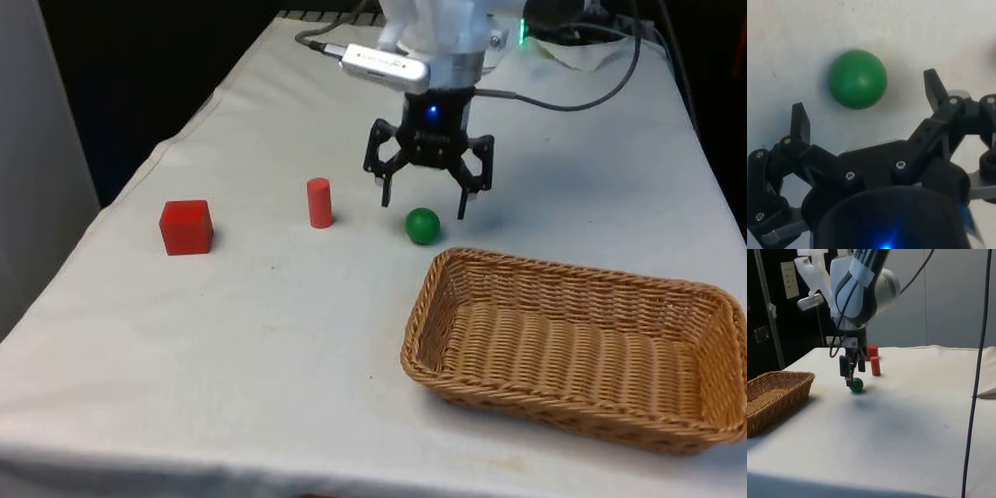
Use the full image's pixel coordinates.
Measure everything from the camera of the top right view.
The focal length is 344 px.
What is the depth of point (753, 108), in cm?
28.7
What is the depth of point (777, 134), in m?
0.305
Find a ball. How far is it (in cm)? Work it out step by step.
Pixel: (858, 78)
Edges: (830, 66), (883, 92)
Span in pixels = √((883 − 830)² + (92 − 66)²) = 59 px
True span ≈ 4.3 cm
Distance from the camera = focal length × true span / span in pixels = 344 × 4.3 / 59 = 25.1 cm
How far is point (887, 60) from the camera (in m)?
0.273
